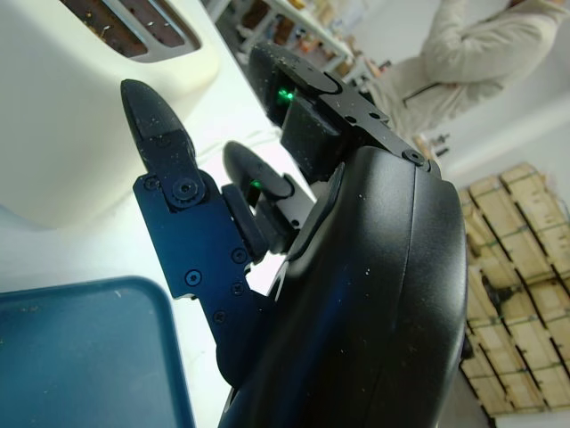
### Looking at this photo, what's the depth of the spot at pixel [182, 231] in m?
about 0.07 meters

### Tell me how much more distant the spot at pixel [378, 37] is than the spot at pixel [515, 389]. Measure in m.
about 0.67 meters

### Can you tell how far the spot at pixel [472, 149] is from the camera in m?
about 2.81 meters

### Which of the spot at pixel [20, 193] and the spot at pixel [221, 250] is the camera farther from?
the spot at pixel [20, 193]

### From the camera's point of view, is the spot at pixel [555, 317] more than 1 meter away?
yes

